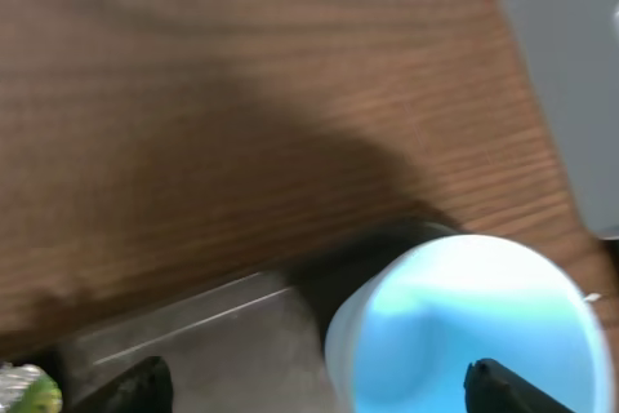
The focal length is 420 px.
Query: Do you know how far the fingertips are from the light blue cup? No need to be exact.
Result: Approximately 11 centimetres.
